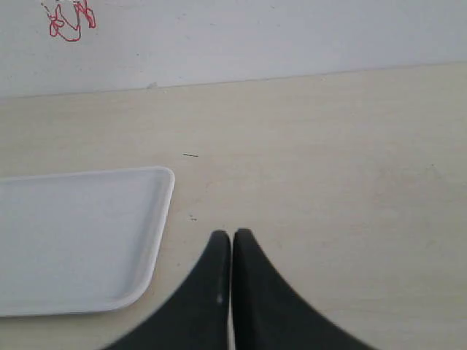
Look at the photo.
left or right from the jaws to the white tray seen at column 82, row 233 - Left.
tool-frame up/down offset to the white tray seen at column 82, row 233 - 0.135 metres down.
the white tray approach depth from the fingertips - 0.232 metres.
